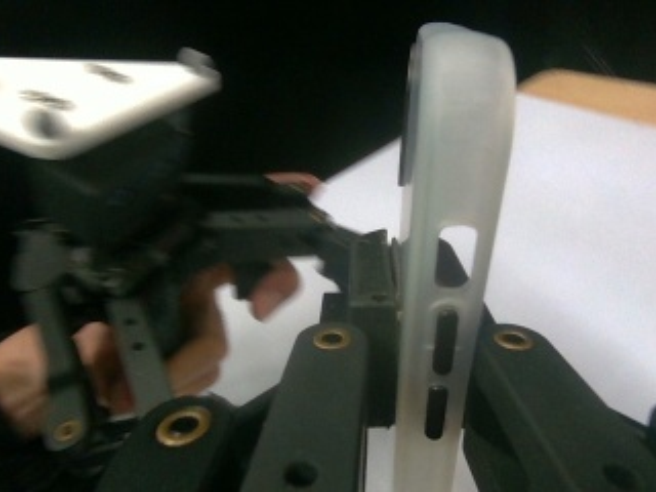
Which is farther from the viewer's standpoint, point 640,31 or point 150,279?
point 640,31

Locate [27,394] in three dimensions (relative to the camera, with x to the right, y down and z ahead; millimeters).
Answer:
(-134, 67, 206)

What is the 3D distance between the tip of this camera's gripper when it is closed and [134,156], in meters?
0.086

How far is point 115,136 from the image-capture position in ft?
0.456

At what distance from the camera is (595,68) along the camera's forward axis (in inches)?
51.91

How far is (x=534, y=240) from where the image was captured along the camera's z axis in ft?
1.096

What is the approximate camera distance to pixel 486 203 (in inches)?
2.49

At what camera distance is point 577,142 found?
0.408 metres

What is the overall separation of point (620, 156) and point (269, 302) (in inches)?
13.50

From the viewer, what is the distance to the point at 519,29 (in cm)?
134.2

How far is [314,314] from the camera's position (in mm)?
363

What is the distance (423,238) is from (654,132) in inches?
16.84

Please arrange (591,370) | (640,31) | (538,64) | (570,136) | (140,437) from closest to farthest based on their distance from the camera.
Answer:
1. (140,437)
2. (591,370)
3. (570,136)
4. (640,31)
5. (538,64)

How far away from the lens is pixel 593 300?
27.7 cm

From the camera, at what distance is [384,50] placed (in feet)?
3.598

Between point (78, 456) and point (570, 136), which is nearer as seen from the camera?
point (78, 456)

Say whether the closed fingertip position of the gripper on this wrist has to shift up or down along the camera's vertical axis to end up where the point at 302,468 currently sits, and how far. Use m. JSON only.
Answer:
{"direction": "down", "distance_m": 0.019}

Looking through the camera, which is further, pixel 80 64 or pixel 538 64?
pixel 538 64

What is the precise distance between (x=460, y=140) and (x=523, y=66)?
1.580 m

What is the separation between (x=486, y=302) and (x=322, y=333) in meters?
0.261

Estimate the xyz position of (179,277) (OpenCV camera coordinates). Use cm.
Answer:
(-5.6, 1.2, 17.4)

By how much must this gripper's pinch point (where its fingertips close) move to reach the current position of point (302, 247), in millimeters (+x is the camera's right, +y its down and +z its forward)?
(-25, -6, 74)

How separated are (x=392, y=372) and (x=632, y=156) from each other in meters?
0.389

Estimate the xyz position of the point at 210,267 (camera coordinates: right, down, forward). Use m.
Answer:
(-0.048, 0.009, 0.186)

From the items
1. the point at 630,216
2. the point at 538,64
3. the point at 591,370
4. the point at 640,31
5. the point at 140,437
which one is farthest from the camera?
the point at 538,64

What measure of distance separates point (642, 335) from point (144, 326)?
0.264 meters

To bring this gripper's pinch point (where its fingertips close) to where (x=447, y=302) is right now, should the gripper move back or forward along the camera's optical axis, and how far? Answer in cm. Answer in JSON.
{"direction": "back", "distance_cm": 4.2}
